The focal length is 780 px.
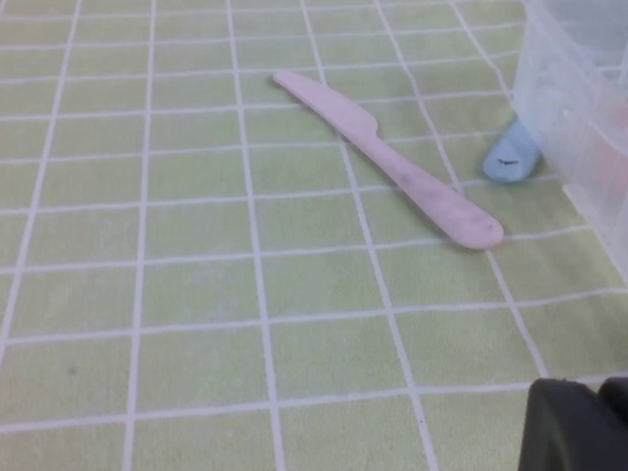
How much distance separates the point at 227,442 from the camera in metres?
0.267

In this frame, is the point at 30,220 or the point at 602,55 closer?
the point at 30,220

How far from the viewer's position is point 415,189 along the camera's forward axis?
0.379m

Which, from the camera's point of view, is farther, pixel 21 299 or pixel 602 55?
pixel 602 55

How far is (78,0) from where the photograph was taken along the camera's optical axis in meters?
0.564

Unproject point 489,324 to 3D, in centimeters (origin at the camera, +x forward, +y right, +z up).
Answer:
(31.2, 7.0, -3.5)

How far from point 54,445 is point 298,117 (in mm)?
236

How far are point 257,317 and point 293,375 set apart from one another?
3.4 centimetres

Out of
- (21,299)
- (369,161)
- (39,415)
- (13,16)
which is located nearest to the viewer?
(39,415)

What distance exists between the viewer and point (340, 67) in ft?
1.592

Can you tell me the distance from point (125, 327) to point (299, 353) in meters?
0.072

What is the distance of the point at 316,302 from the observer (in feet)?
1.058

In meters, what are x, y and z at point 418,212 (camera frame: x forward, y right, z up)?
(0.371, 0.049, 0.011)

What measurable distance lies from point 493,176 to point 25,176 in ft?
0.768

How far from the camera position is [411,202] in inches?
14.85

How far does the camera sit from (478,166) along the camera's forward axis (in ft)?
1.316

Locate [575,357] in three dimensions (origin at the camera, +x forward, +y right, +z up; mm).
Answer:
(297, 99, -46)

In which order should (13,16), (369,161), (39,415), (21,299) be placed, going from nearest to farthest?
1. (39,415)
2. (21,299)
3. (369,161)
4. (13,16)

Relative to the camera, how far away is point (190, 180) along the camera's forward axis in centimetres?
39.3

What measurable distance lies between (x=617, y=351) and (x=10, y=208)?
27.7cm

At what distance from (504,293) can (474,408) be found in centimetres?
6.5

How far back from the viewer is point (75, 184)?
391 mm

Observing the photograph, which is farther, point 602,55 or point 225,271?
point 602,55
